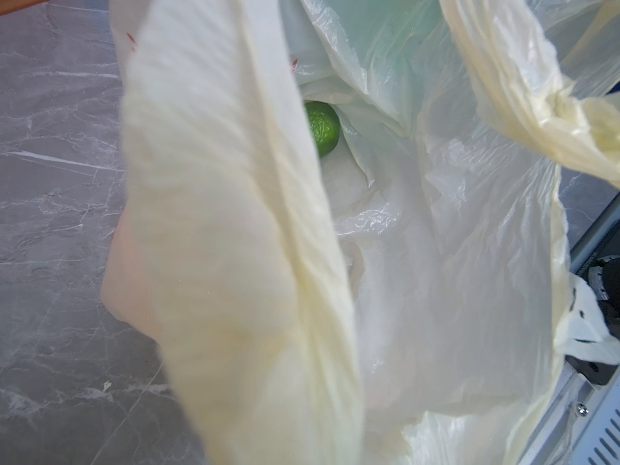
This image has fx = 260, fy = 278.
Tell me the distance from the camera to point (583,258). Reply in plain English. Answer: 30.4 cm or so.
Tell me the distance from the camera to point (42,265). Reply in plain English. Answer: 25.8 cm or so.
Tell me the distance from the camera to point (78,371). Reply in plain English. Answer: 23.2 cm or so.
